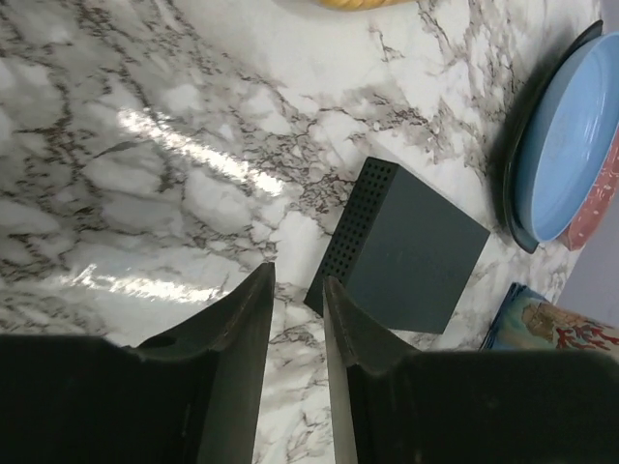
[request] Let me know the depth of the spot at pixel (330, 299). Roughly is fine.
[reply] approx. 11 centimeters
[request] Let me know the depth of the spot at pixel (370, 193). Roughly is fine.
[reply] approx. 22 centimeters
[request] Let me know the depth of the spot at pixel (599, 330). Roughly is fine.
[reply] approx. 44 centimeters
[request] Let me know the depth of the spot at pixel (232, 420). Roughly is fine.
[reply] approx. 8 centimeters
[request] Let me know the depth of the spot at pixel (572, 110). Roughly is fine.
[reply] approx. 38 centimeters
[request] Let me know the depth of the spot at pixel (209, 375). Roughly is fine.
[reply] approx. 7 centimeters
